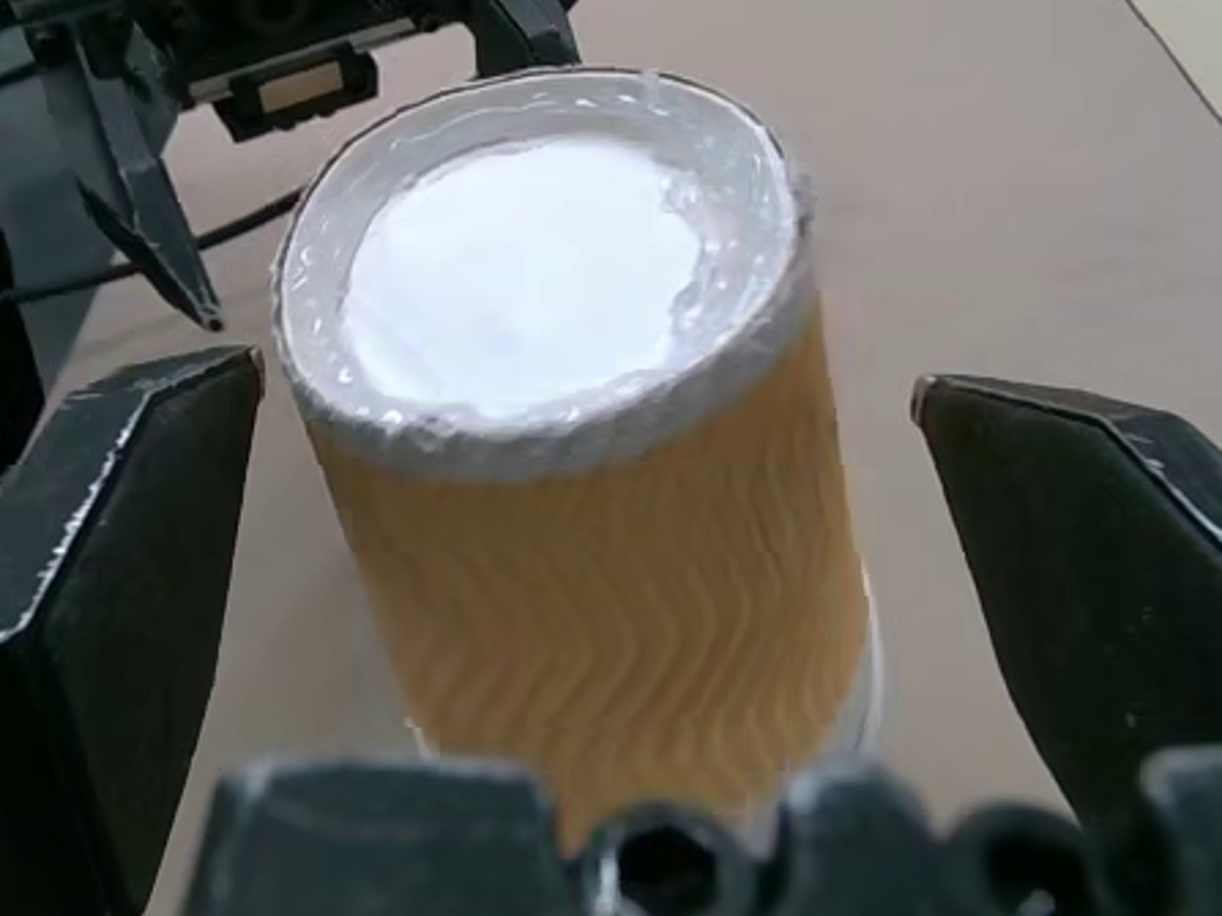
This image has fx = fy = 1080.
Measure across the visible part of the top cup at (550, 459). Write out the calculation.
Physical span ≈ 5.8 cm
Edges: (331, 492), (834, 417)
Span in pixels = √((834 - 331)² + (492 - 417)²) = 509 px
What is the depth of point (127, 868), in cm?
6.5
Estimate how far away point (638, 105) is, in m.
0.139
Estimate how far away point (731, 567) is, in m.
0.118
